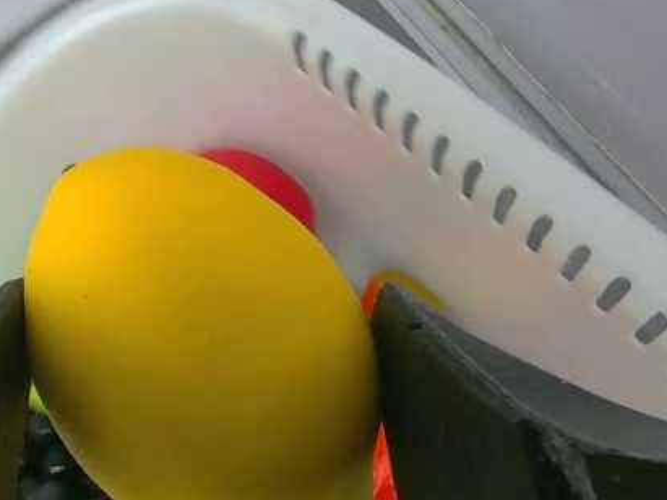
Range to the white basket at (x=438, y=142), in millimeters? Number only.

216

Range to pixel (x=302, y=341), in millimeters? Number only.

122

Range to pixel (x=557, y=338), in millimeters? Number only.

244

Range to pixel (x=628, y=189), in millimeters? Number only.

364

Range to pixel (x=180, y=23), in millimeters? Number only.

247

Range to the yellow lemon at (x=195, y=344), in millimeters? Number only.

115

